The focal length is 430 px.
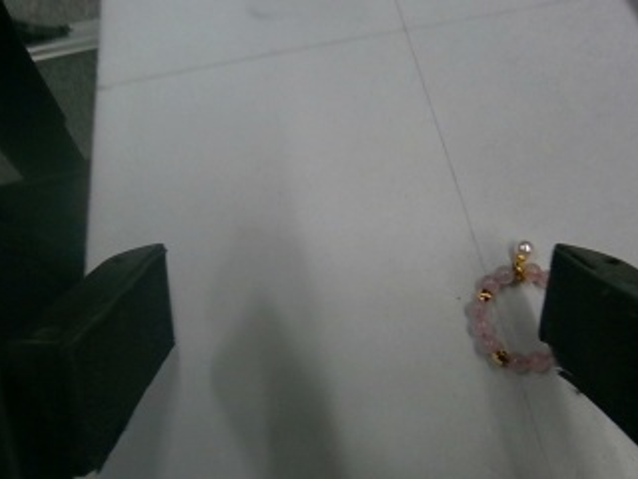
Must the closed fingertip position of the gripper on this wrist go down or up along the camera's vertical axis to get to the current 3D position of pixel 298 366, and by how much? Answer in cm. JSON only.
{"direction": "down", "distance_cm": 2.5}

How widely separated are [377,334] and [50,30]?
4.004 ft

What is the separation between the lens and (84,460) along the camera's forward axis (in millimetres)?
62

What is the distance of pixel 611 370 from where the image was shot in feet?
0.238

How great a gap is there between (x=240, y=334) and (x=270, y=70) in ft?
0.281

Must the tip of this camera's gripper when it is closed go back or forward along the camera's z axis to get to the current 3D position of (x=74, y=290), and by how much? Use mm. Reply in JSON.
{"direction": "back", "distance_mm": 37}

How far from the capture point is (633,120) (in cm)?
12.5

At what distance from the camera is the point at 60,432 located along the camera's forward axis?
0.060 metres

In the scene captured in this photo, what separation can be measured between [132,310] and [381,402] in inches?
2.41

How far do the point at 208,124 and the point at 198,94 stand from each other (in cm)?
1.3

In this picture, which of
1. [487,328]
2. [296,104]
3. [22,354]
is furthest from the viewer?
[296,104]

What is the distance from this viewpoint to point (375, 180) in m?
0.125

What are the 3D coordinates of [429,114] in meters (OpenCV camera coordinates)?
(0.034, -0.038, 0.132)

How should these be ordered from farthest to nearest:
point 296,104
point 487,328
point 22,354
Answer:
1. point 296,104
2. point 487,328
3. point 22,354

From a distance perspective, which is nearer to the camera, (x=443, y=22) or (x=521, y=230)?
(x=521, y=230)

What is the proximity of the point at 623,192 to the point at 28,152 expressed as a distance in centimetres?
37.9

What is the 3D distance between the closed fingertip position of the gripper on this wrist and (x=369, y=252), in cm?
0.8

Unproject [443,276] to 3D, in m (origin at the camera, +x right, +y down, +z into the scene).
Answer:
(0.033, 0.010, 0.114)

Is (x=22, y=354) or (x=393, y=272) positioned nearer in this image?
(x=22, y=354)

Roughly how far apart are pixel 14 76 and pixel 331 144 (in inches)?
10.54

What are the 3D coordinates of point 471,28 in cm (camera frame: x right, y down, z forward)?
(5.0, -6.9, 14.2)

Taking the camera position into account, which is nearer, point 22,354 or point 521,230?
point 22,354

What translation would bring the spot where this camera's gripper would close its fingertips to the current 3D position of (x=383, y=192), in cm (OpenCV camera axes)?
(1.0, -2.0, 1.1)

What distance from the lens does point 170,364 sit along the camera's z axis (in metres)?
0.111

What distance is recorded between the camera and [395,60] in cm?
14.0

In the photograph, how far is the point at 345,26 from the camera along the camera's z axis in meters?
0.147

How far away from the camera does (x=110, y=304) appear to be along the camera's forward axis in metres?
0.071
